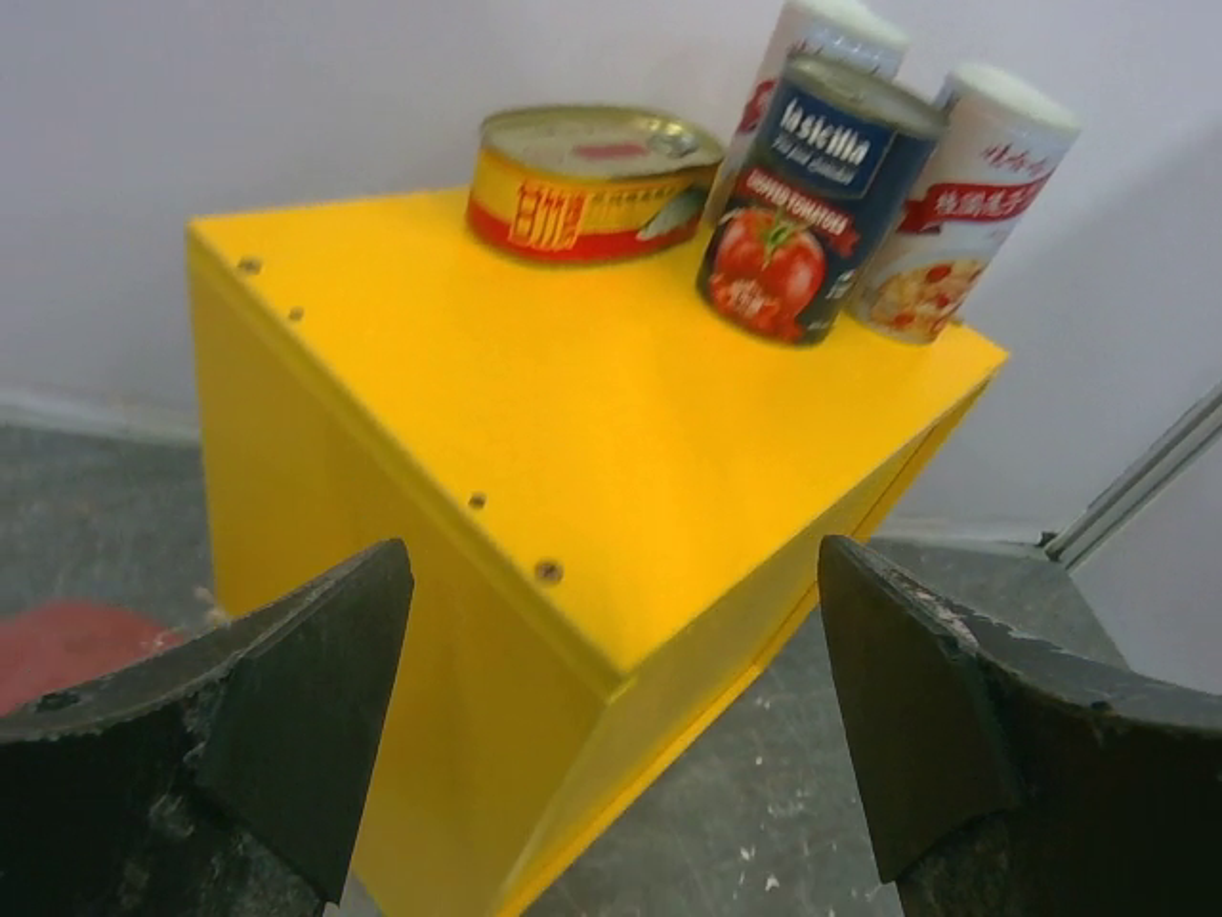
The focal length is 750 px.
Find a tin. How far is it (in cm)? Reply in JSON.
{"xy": [579, 182], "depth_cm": 31.4}
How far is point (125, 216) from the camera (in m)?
0.53
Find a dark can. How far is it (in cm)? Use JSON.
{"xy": [842, 148], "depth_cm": 29.0}
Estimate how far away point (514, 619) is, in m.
0.22
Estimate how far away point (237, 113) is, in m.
0.49
